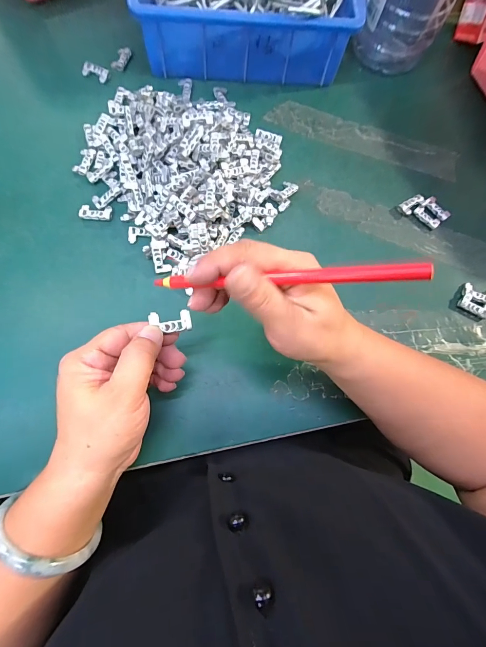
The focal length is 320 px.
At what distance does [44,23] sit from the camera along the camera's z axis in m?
0.39

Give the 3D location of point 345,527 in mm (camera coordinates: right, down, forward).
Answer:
(57, 114, 177)

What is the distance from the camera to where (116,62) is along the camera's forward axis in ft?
1.22

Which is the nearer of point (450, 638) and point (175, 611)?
point (450, 638)

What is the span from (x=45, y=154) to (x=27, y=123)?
1.85 inches

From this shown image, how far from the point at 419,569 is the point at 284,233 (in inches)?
11.15

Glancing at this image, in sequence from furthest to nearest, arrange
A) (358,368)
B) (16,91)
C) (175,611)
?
(16,91) > (358,368) > (175,611)

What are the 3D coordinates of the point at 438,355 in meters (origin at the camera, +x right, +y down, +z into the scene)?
(0.192, 0.031, 0.312)

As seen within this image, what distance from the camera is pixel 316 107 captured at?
38.7 cm

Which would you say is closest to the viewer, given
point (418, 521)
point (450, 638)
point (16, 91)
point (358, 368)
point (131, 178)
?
point (450, 638)

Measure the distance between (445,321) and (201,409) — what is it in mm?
259

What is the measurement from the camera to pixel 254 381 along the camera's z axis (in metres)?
0.29

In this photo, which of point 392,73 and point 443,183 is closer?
point 443,183

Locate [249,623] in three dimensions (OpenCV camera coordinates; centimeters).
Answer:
(0.3, 13.2, 13.9)

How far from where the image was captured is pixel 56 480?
0.20m

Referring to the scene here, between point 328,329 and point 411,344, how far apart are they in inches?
6.32

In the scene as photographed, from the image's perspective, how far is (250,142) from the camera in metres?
0.34

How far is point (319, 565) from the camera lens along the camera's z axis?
162mm

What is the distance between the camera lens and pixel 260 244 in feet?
0.61

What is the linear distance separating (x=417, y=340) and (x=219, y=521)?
24.6 cm

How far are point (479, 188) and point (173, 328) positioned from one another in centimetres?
38.0

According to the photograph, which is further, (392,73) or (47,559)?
(392,73)

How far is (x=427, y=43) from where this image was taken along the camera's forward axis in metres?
0.39
